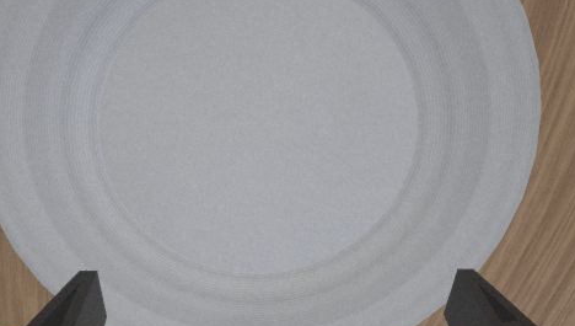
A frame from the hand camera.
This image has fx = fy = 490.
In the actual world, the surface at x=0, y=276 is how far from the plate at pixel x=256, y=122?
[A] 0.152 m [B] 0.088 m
[A]

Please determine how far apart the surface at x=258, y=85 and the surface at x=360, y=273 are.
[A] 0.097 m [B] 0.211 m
[A]

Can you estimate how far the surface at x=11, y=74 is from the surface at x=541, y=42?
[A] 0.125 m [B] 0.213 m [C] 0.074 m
[B]

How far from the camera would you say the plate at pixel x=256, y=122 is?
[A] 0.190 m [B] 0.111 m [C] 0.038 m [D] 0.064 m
[A]

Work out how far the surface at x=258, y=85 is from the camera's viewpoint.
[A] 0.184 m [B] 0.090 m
[A]

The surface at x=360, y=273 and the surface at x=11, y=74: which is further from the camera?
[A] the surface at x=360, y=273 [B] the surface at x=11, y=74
[A]

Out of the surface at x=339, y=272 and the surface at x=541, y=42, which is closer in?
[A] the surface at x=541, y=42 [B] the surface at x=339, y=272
[A]

